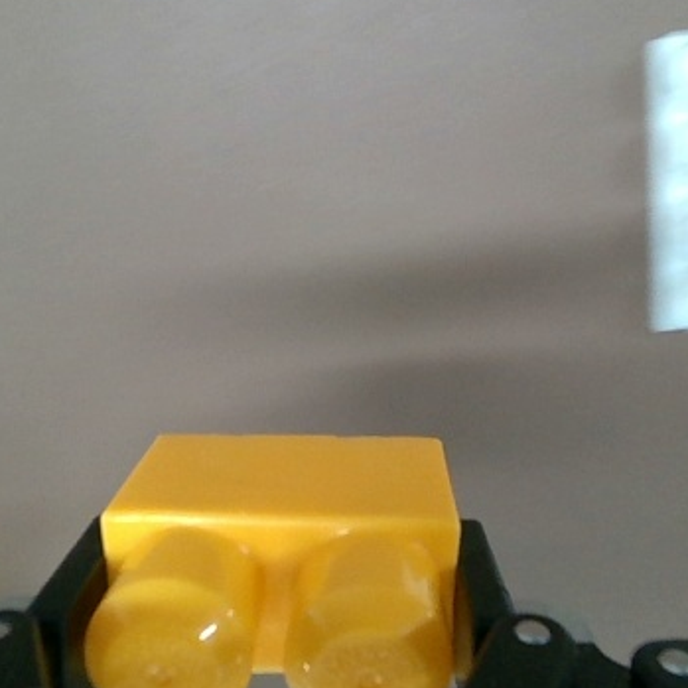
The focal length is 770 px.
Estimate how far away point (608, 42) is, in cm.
32.3
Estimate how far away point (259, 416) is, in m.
0.361
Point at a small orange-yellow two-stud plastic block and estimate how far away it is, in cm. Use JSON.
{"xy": [296, 554], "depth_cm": 13.6}
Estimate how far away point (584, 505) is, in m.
0.361
